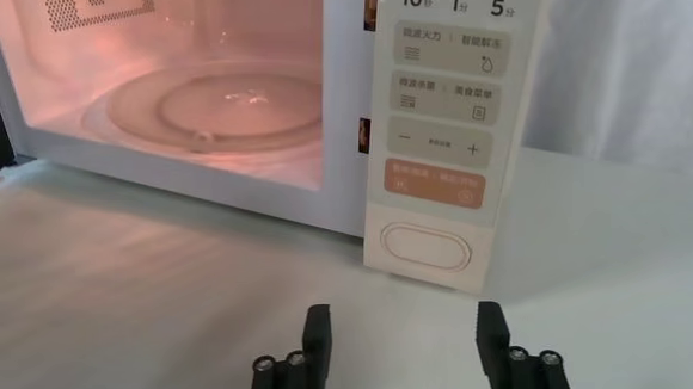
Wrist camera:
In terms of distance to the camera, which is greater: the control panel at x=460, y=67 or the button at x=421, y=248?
the button
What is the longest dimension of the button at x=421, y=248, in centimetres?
5.8 centimetres
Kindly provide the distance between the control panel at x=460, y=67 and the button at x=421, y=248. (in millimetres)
120 millimetres
